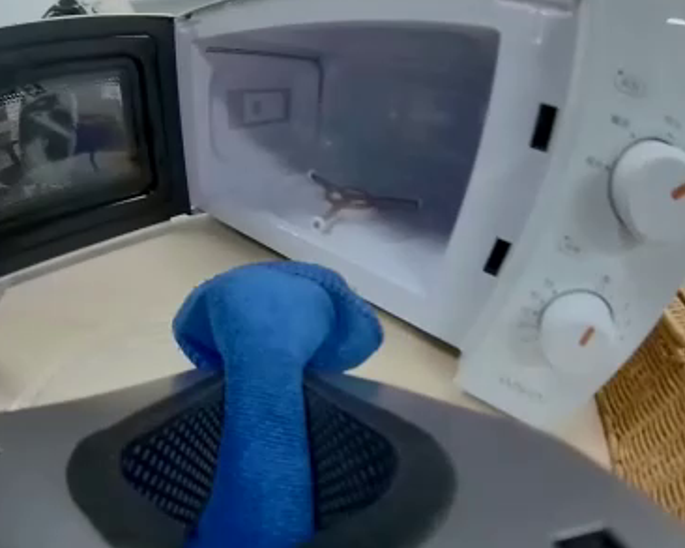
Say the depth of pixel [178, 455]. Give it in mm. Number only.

67

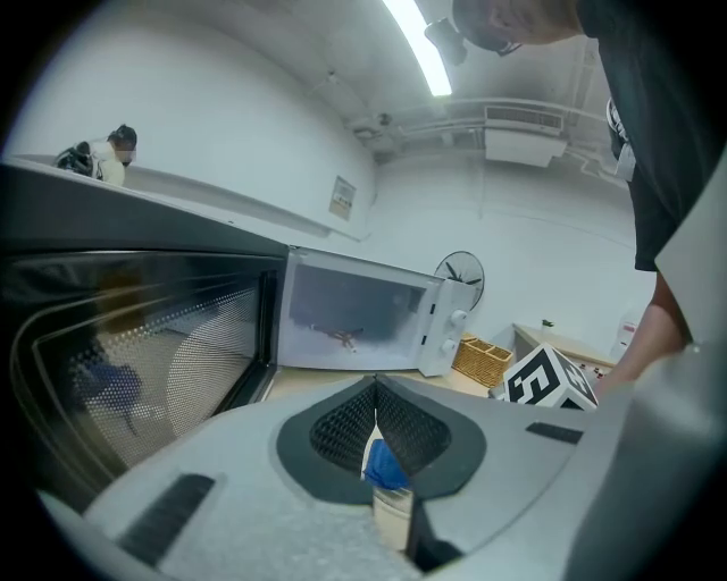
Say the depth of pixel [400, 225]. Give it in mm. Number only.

2554

